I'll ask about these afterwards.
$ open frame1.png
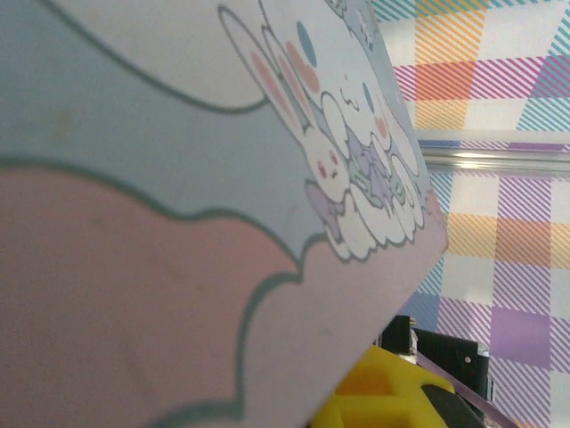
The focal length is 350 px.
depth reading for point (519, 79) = 539 mm.
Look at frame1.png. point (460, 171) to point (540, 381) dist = 414 mm.
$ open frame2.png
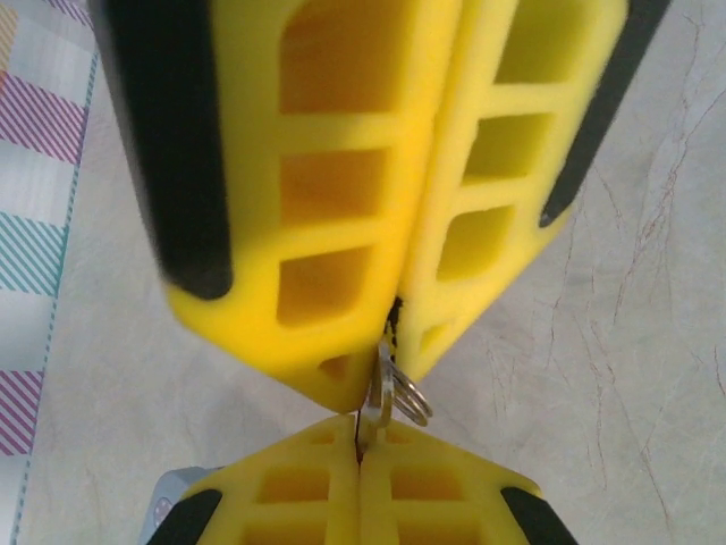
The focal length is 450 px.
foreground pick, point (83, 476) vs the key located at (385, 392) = The key located at (385, 392).
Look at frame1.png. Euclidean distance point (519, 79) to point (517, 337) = 432 mm.
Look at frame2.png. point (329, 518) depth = 56 mm.
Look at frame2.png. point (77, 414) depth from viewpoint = 420 mm.
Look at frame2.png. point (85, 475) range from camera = 390 mm.
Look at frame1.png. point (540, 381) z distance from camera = 571 mm.
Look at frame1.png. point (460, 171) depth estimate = 756 mm.
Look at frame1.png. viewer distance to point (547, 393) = 563 mm.
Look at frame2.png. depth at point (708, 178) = 178 mm.
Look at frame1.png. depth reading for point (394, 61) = 565 mm.
